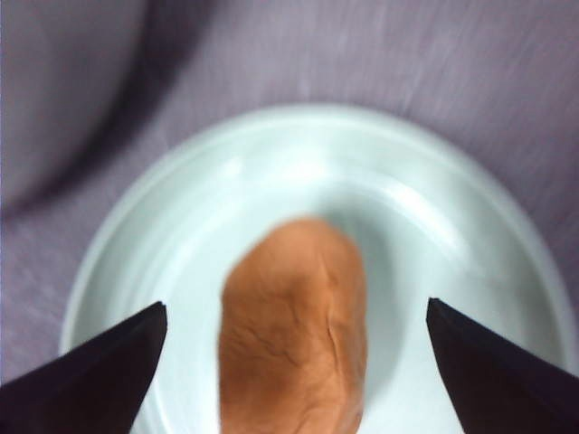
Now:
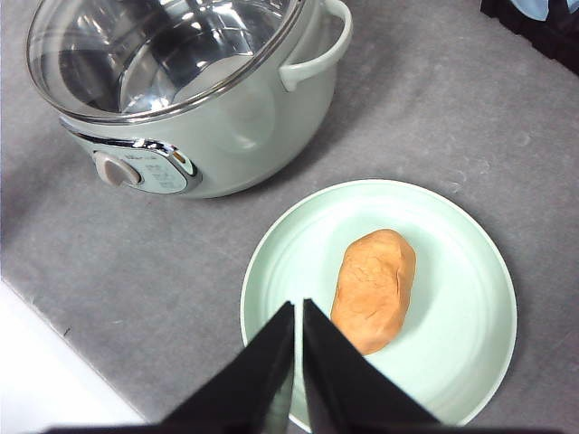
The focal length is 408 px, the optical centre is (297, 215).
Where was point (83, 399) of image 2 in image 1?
out of view
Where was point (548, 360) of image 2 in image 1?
out of view
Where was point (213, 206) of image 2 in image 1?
[4, 229]
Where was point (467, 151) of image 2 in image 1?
[412, 20]
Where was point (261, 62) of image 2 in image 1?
out of view
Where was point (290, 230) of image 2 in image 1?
[130, 247]
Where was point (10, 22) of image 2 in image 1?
out of view
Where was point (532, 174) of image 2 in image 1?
[534, 33]
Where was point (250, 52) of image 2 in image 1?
out of view
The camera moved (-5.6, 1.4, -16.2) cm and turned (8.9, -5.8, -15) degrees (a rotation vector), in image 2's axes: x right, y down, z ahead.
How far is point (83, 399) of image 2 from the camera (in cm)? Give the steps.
Same point in image 1: out of view, so can't triangulate
Depth ≈ 34.9 cm
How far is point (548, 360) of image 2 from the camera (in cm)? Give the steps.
Same point in image 1: out of view, so can't triangulate
Depth ≈ 28.8 cm
